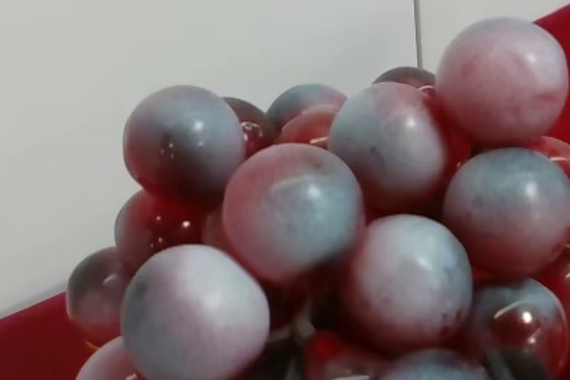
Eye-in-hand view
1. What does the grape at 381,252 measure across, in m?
0.016 m.
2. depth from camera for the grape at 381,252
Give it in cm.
10.9 cm.
